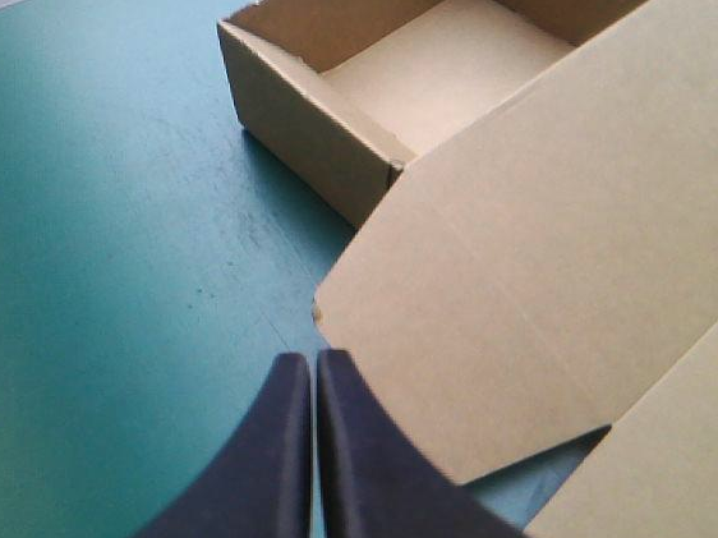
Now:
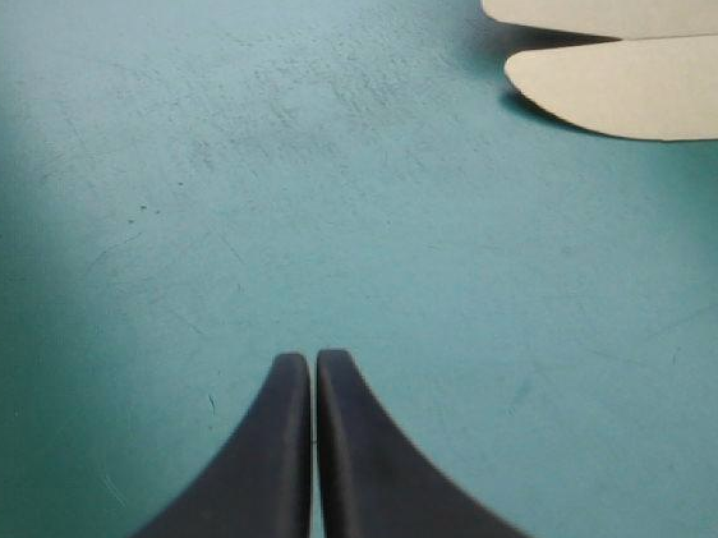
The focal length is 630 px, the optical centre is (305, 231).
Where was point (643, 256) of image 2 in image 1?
hidden
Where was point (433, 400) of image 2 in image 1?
hidden
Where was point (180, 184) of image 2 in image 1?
[231, 266]
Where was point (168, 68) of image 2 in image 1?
[209, 123]
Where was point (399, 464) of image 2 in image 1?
on the gripper
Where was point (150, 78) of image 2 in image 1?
[193, 136]
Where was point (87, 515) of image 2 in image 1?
out of view
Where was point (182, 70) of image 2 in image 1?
[223, 126]
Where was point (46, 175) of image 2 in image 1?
[109, 256]
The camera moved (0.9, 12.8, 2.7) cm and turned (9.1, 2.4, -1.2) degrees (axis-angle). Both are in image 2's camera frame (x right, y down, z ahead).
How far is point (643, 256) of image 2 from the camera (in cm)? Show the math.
Match in image 1: hidden, so can't triangulate
Depth ≈ 36.0 cm
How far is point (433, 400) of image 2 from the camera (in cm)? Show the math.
Match in image 1: hidden, so can't triangulate
Depth ≈ 30.1 cm
